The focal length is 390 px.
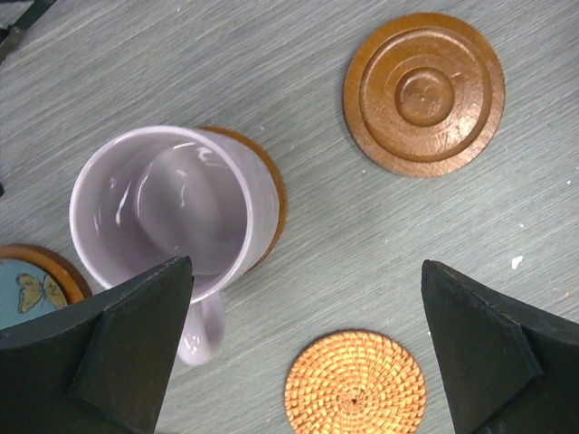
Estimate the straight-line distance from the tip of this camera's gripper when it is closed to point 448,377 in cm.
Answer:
6.2

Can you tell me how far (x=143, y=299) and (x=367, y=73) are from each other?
0.213 meters

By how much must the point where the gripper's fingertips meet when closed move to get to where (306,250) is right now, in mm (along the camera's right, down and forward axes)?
(6, 6, 139)

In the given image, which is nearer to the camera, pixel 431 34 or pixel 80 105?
pixel 431 34

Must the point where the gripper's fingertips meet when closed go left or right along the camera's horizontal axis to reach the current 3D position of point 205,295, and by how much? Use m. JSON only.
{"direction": "left", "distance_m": 0.047}

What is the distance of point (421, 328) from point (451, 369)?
0.607ft

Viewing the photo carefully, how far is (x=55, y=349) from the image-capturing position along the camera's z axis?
7.3cm

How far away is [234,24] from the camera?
0.897 feet

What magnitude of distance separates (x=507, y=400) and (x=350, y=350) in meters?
0.216

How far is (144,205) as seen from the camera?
0.278 meters

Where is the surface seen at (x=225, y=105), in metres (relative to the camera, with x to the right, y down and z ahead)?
(-0.045, -0.079, 0.280)

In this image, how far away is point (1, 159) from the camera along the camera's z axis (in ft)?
0.971

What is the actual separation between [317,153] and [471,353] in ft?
0.653

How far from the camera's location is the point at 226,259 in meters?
0.283

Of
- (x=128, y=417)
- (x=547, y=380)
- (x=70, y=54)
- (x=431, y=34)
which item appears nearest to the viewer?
(x=547, y=380)

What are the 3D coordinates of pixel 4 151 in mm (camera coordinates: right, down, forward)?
(-207, -48, 295)

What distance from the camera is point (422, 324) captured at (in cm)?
28.8

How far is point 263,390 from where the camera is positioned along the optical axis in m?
0.303

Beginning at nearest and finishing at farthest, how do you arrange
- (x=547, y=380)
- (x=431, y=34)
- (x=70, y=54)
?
(x=547, y=380)
(x=431, y=34)
(x=70, y=54)

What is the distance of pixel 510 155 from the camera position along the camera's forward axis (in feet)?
0.884

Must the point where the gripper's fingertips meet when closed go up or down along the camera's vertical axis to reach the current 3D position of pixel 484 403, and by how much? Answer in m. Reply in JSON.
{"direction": "down", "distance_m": 0.027}

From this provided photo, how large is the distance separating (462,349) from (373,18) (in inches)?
9.31

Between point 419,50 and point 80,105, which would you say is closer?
point 419,50

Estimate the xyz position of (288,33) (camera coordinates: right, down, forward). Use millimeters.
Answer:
(-1, -128, 271)

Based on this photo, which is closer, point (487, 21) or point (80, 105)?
point (487, 21)

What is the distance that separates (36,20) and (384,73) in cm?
23.2

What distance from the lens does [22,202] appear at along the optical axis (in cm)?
29.9
